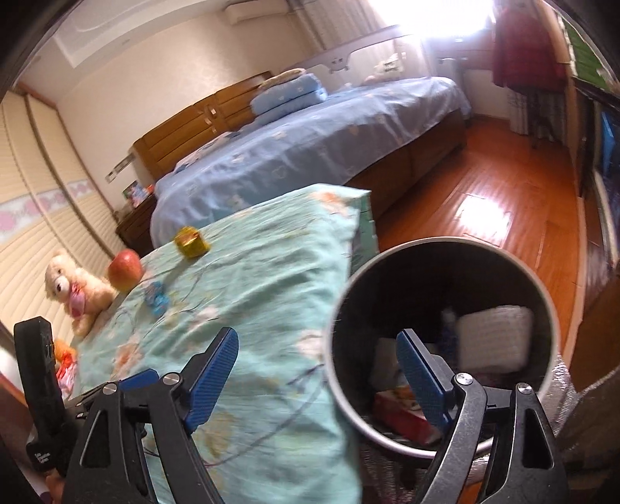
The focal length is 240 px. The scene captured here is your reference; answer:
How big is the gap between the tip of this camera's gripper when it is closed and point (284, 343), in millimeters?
61

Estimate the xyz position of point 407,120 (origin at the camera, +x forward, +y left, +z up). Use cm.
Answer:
(81.6, -38.8, 61.2)

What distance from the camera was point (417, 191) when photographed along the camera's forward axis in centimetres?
108.7

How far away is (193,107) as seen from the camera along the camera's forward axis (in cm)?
185.0

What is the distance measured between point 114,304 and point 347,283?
531 millimetres

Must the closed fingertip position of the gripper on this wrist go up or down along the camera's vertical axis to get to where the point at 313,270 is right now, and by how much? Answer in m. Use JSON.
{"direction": "up", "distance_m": 0.033}

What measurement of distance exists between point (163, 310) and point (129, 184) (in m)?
2.443

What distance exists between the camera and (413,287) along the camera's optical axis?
24.4 cm

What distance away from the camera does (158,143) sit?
1.789 m

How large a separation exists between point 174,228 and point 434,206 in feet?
3.325

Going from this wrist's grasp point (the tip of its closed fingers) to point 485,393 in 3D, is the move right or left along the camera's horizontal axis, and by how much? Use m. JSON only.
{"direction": "right", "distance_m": 0.060}

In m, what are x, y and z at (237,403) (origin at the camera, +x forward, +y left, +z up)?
(0.153, 0.059, -0.105)

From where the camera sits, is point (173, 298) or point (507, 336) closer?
point (507, 336)

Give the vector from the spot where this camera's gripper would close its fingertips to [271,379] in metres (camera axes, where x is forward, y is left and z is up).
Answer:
(0.028, 0.033, -0.046)

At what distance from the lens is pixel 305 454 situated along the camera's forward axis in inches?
4.50

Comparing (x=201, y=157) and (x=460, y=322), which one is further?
(x=201, y=157)

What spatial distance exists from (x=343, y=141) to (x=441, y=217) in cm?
53.1

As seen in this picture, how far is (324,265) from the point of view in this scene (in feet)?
0.786

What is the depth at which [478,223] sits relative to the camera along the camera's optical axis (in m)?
0.795

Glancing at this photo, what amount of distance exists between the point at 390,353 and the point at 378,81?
1.979 meters

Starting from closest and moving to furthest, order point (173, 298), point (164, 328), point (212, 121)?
point (164, 328), point (173, 298), point (212, 121)

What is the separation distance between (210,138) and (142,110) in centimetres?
89.6

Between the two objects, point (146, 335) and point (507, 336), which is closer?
point (507, 336)

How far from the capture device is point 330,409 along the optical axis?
0.142m

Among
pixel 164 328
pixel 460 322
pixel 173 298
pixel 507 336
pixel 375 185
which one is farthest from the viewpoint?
pixel 375 185

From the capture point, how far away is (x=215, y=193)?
551 millimetres

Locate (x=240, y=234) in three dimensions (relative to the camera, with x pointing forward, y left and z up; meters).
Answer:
(0.347, 0.113, 0.048)
